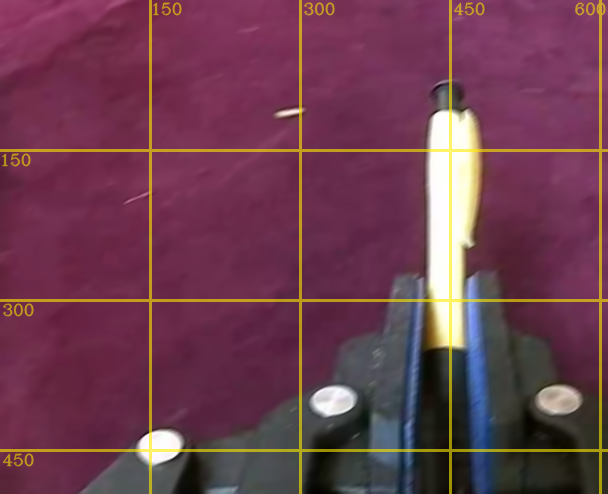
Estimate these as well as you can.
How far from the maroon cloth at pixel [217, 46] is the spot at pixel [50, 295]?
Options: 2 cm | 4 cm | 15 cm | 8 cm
15 cm

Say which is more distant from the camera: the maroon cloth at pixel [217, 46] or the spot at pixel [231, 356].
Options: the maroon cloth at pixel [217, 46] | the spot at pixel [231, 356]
the maroon cloth at pixel [217, 46]

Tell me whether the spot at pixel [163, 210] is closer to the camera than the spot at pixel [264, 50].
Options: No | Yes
Yes

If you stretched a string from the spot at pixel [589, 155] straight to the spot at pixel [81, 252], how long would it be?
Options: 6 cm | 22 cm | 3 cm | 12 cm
22 cm

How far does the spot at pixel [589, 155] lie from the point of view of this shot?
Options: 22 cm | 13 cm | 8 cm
22 cm

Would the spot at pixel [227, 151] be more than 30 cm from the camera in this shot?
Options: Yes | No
No

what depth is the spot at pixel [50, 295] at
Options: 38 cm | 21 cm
21 cm

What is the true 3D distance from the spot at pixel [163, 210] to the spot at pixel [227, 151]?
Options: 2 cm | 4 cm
4 cm

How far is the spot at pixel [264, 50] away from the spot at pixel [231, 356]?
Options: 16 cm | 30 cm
16 cm

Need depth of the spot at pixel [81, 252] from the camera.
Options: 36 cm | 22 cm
22 cm

